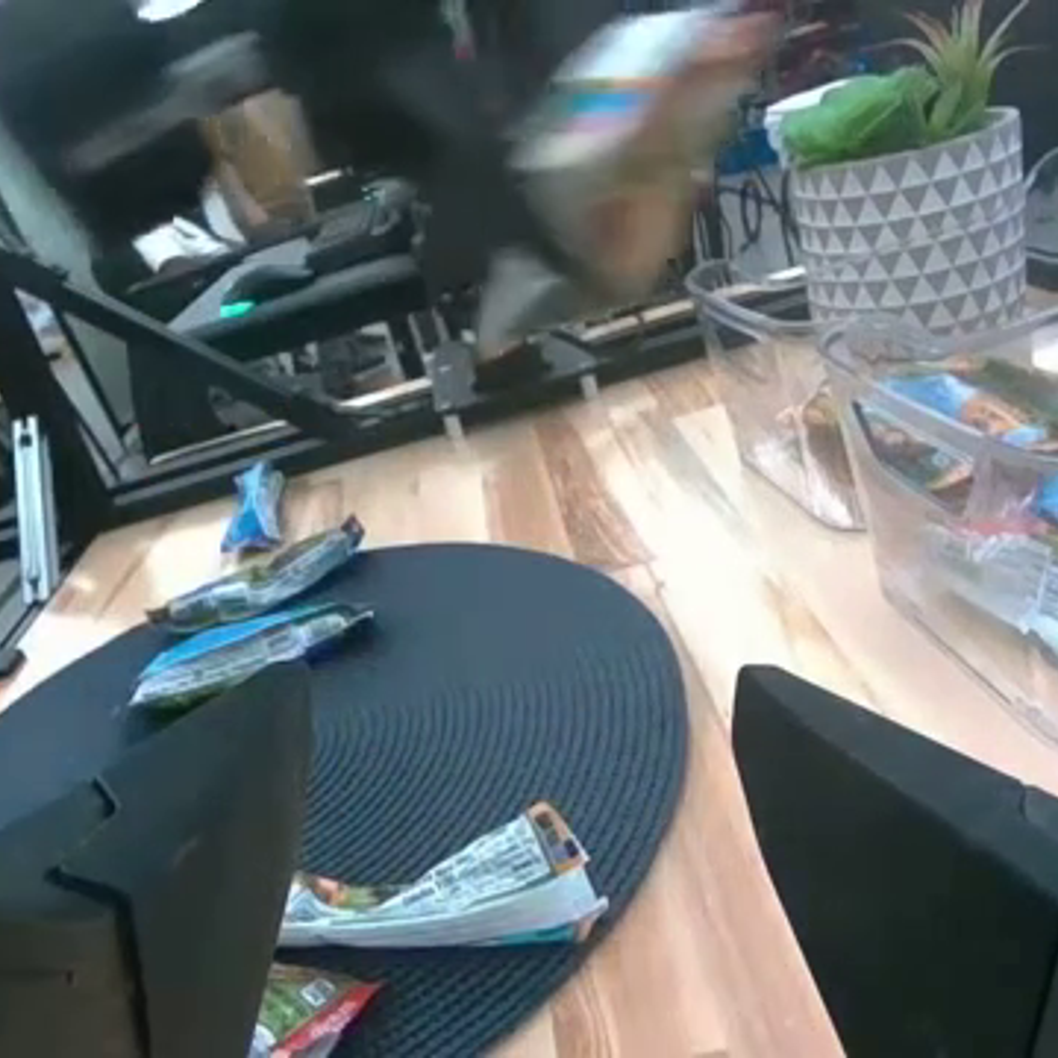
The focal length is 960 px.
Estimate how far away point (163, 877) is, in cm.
6.3
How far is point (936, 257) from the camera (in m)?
0.576
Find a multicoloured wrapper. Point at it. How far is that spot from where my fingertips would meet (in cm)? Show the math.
Where the fingertips would meet: pixel (529, 696), depth ≈ 10.9 cm
Multicoloured wrapper: pixel (239, 598), depth ≈ 55.4 cm
Ahead = object depth - fingertip depth = 55.4 - 10.9 = 44.5 cm
Right of the fingertips ≈ -12.4 cm
Down from the fingertips ≈ 1.9 cm
Distance = sqrt(ahead^2 + right^2 + down^2) = sqrt(44.5^2 + (-12.4)^2 + 1.9^2) = 46.2 cm
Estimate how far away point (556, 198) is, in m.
0.193
